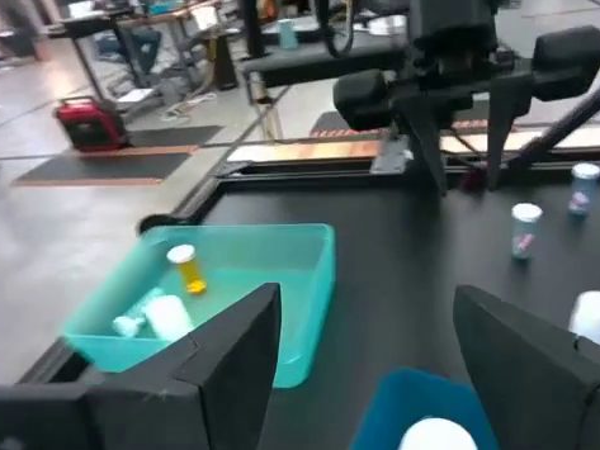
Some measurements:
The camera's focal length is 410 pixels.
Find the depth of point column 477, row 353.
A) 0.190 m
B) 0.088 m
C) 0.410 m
B) 0.088 m

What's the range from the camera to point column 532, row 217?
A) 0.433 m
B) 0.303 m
A) 0.433 m

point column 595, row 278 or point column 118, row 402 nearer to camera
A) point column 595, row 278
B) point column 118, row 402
B) point column 118, row 402

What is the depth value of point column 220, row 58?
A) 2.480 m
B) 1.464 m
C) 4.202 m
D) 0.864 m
C) 4.202 m

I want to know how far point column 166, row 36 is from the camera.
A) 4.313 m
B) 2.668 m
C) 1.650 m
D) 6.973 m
A) 4.313 m

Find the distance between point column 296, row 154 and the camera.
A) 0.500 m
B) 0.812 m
B) 0.812 m

